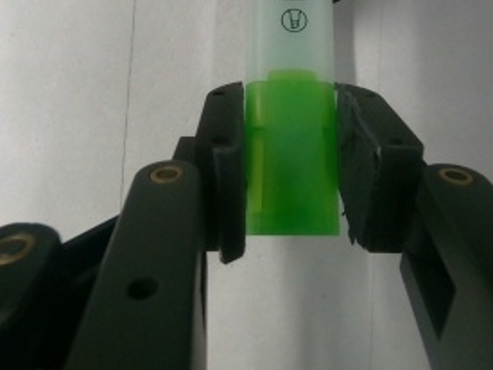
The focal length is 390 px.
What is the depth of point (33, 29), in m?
0.158
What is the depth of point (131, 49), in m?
0.150
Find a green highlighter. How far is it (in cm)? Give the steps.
Pixel: (291, 123)
Opposite edges: (246, 88), (332, 86)
Span in the image = √((332 − 246)² + (88 − 86)²) = 86 px
Actual span ≈ 2.0 cm
Depth = focal length × actual span ÷ span in the image = 390 × 2.0 ÷ 86 = 9.1 cm
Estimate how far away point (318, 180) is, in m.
0.091
